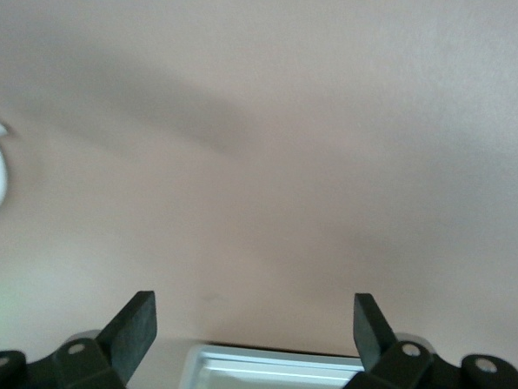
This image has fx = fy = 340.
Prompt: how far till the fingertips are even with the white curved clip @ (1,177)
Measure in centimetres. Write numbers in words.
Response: Sixteen centimetres

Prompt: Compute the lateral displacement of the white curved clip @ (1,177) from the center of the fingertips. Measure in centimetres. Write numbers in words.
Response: Left twenty-five centimetres

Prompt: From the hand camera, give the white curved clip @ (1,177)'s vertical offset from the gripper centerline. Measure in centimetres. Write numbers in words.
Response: Up five centimetres

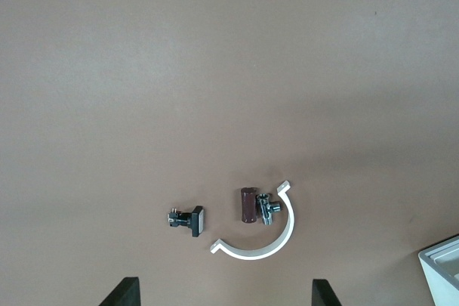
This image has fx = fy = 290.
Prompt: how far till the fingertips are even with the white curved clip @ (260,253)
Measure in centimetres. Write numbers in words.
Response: Forty centimetres

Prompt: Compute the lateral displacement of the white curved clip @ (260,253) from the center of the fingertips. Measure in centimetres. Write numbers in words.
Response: Right four centimetres

